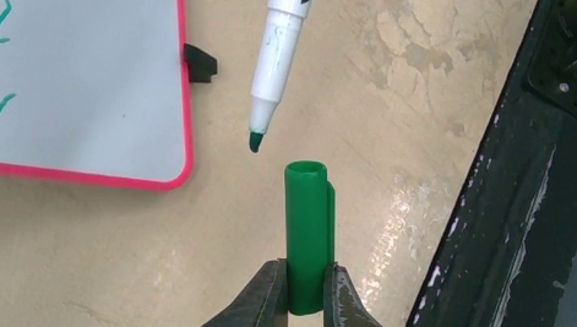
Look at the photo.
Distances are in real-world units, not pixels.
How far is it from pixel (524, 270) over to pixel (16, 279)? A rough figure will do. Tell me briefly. Just about 15 in.
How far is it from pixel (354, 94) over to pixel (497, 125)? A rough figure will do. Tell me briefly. Just about 5 in.
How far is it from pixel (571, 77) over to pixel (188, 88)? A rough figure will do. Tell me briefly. Just about 14 in.
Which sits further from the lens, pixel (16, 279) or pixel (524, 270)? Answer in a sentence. Pixel (524, 270) is farther.
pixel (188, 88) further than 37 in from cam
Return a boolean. false
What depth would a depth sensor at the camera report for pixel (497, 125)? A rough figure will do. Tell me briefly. 18 in from the camera.
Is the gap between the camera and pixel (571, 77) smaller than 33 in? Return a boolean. true
